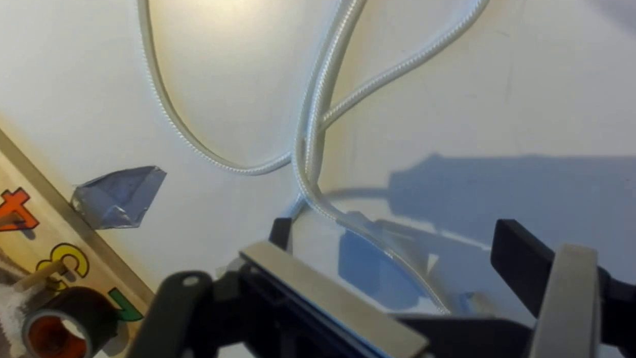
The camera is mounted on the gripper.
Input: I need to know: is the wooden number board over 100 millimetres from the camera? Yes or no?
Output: Yes.
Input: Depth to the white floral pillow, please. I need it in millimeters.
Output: The camera can't see the white floral pillow from here.
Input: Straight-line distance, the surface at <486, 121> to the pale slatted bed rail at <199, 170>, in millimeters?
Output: This image doesn't seem to have a pale slatted bed rail in it.
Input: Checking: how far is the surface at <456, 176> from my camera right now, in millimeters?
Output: About 225 millimetres.
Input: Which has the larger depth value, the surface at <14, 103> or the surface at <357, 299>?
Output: The surface at <14, 103>.
